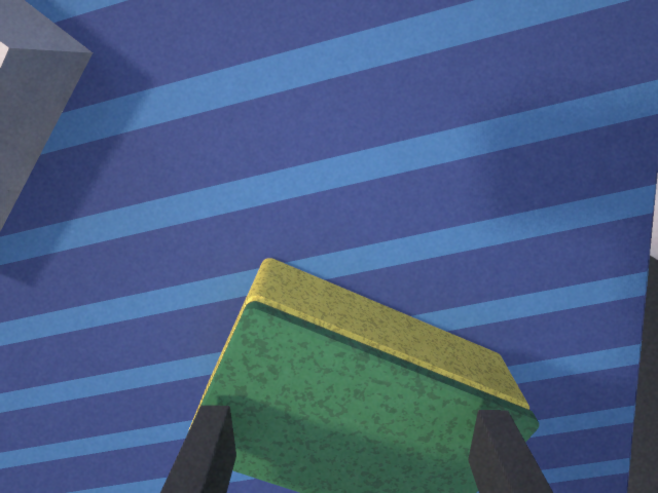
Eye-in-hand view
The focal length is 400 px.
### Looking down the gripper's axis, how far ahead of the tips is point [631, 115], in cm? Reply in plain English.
The along-axis distance from the fingertips to point [631, 115] works out to 4.1 cm.

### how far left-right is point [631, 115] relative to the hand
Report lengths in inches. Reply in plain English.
To be in line with point [631, 115], the fingertips should slide 3.3 in right.

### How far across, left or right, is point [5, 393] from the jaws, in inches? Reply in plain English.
The left-right offset of point [5, 393] with respect to the end effector is 5.8 in left.

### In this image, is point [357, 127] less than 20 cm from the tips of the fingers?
Yes

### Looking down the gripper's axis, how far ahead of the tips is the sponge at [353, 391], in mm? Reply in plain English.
The axial distance from the jaws to the sponge at [353, 391] is 6 mm.

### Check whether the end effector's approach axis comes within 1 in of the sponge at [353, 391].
Yes

